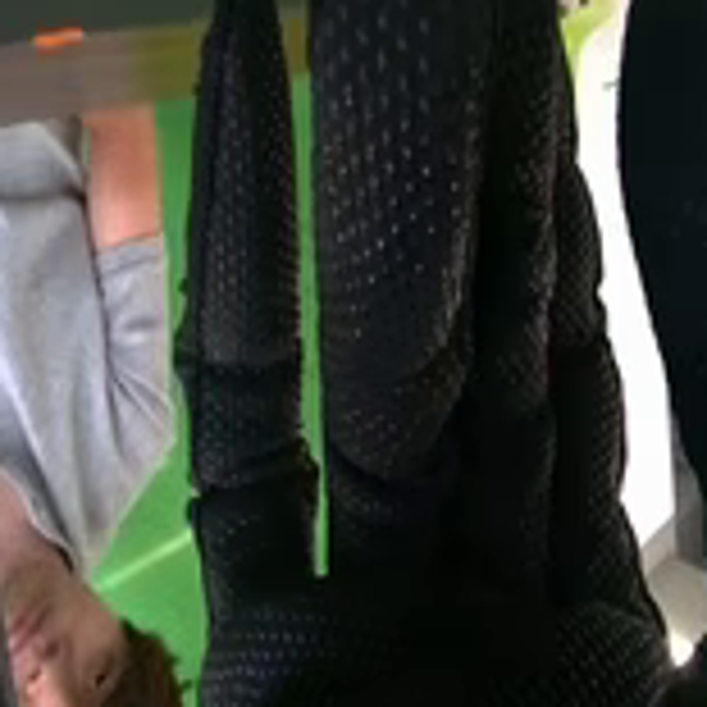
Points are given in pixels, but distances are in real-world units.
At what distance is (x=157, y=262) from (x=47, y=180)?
0.454 ft

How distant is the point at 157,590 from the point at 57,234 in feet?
2.060

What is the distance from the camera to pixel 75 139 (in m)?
0.705

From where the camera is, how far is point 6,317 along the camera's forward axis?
0.670 metres

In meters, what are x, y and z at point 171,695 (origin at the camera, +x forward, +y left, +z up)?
(0.715, 0.234, -0.250)

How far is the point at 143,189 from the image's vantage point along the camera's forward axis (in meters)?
0.737

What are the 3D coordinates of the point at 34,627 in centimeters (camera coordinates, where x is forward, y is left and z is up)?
(67.8, 38.1, -18.4)

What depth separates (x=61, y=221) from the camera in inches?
27.36

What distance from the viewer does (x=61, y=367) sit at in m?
0.708

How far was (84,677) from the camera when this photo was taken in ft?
2.194

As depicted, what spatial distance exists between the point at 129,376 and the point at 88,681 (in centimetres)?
21.7

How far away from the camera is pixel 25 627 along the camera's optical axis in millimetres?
679

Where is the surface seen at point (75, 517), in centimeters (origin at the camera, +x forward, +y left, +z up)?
(73.3, 36.4, -12.1)

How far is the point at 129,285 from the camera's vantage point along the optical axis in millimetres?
730

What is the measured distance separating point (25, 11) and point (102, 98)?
0.120m

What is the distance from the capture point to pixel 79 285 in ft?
2.338
